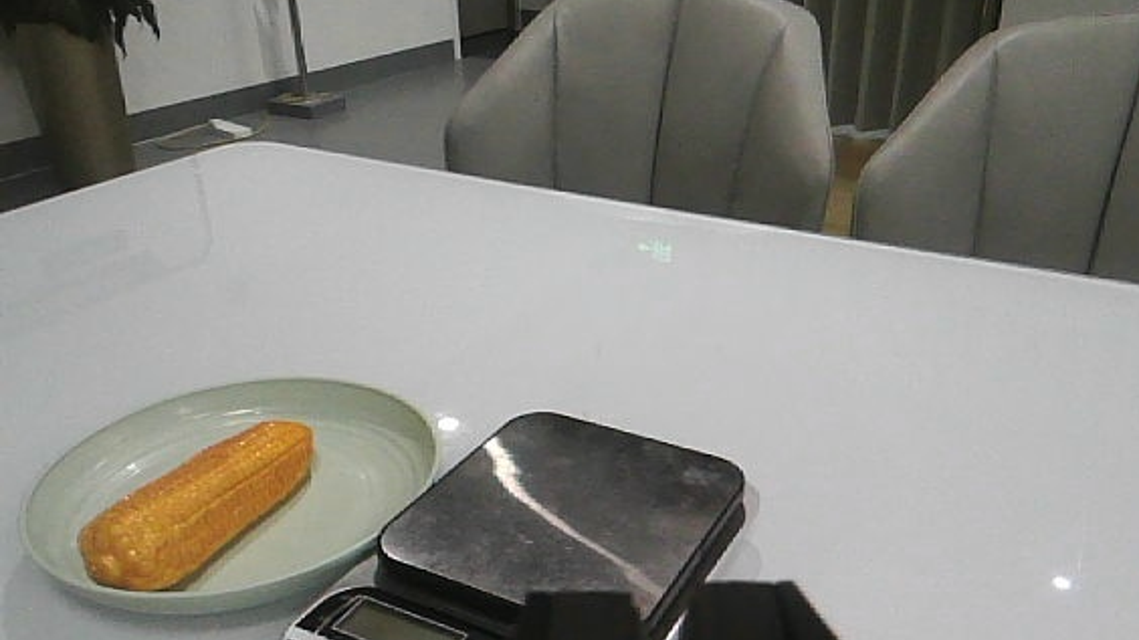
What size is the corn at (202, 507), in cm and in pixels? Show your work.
Real size ≈ 12.4 cm
Edges: (91, 577), (311, 441)
Size in the image = √((311 − 91)² + (577 − 441)²) = 259 px
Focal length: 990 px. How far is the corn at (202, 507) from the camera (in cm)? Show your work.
Distance = focal length × real size ÷ size in the image = 990 × 12.4 ÷ 259 = 47.4 cm
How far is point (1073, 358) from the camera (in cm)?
69.0
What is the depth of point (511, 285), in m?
0.799
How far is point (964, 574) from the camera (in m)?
0.484
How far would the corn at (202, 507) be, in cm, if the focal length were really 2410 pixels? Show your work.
Distance = focal length × real size ÷ size in the image = 2410 × 12.4 ÷ 259 = 115.4 cm
